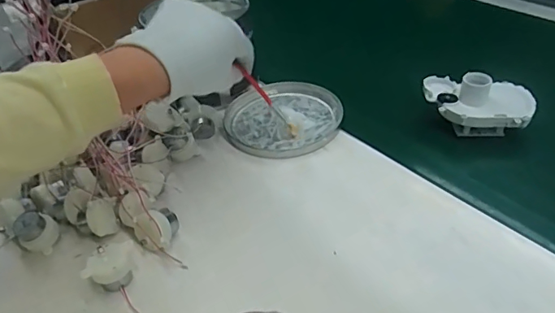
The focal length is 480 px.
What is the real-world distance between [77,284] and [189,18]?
23.5 cm

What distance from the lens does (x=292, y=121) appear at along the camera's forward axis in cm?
51.3

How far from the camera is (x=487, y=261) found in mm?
368

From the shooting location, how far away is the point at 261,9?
106.6cm

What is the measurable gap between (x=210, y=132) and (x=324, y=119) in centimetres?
12.7

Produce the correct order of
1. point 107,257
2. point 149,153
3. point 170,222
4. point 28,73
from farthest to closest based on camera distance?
point 149,153 > point 170,222 > point 107,257 > point 28,73

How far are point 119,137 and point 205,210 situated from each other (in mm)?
120

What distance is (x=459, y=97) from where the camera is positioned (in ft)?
1.629

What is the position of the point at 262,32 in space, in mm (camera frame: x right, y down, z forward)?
(-33, -282, 1088)

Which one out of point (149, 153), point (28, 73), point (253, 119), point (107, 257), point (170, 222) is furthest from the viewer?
point (253, 119)

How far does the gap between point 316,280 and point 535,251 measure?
17.2 cm

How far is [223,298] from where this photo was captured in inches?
14.14

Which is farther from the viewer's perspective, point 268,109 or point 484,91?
point 268,109

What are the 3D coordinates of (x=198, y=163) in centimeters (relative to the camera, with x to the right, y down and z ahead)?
(-8.1, 0.7, 49.2)

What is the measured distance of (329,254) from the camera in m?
0.385

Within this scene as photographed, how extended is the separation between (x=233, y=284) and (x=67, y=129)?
0.550 ft

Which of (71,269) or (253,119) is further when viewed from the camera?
(253,119)

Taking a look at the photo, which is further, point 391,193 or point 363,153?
point 363,153

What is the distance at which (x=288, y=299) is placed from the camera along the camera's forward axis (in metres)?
0.355

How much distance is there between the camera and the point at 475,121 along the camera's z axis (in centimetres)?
47.5

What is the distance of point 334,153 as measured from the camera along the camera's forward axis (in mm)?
487

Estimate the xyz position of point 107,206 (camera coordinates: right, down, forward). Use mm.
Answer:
(-149, 43, 416)

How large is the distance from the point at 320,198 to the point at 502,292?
0.532ft
